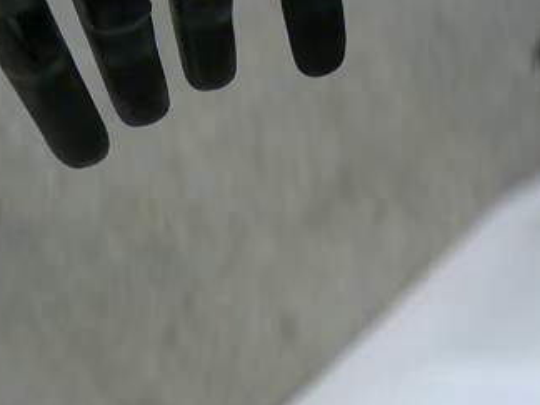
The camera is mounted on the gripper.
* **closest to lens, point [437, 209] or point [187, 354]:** Point [187, 354]
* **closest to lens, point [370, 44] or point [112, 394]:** Point [112, 394]
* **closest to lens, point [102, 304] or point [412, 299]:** Point [102, 304]
